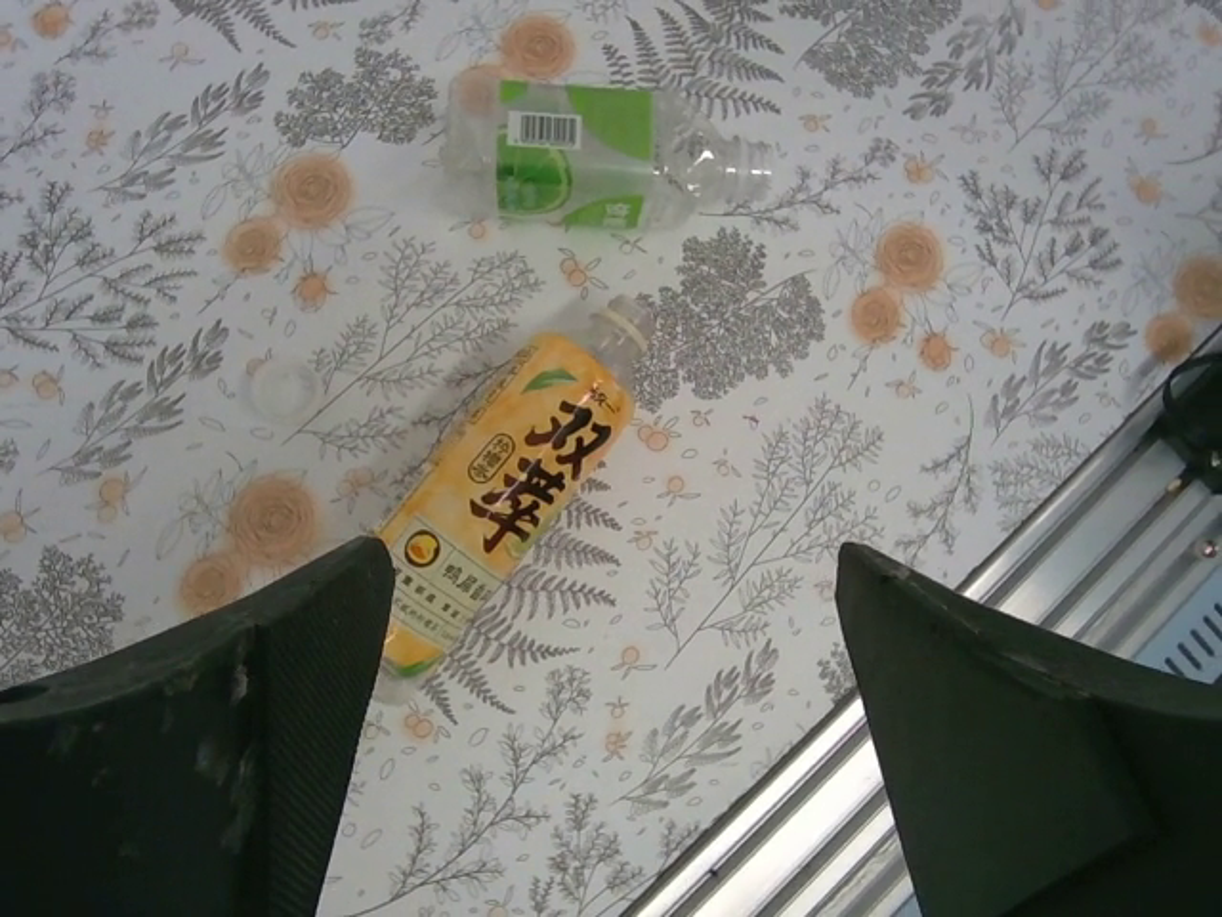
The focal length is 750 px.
Question: depth from camera for the yellow label located at (545, 425)
Measure in cm. Answer in JSON.
Answer: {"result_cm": 32.3}

Question: Report the longest visible dimension of the short bottle located at (604, 157). Measure in cm. Answer in JSON.
Answer: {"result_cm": 17.9}

Question: the short bottle located at (604, 157), width
Measure in cm. Answer in JSON.
Answer: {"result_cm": 6.4}

Question: Checking: how far is the short bottle located at (604, 157) from the yellow label located at (545, 425), in cm? Answer in JSON.
Answer: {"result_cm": 13.1}

